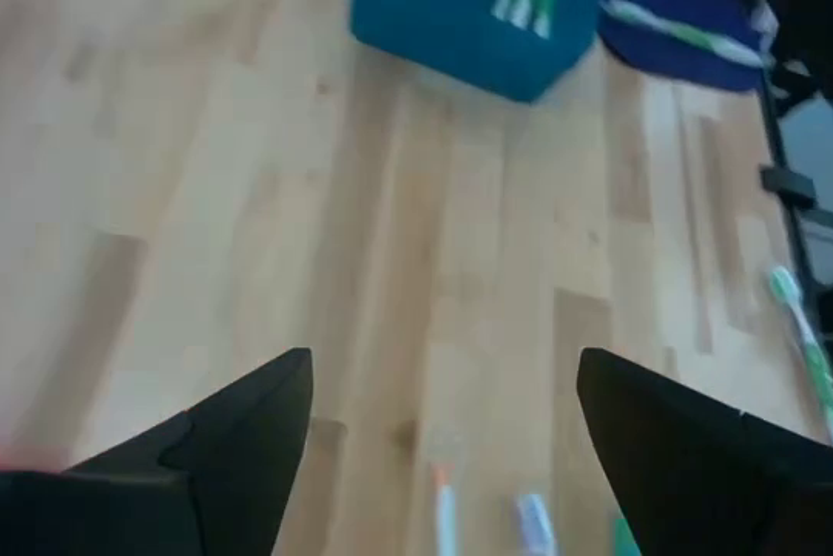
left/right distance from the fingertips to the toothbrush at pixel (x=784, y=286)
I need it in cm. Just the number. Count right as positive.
30
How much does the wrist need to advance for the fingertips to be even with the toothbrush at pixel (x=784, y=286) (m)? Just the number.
0.28
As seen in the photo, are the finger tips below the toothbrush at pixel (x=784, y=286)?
yes
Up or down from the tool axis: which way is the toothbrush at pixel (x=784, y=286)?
down
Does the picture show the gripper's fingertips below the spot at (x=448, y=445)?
no
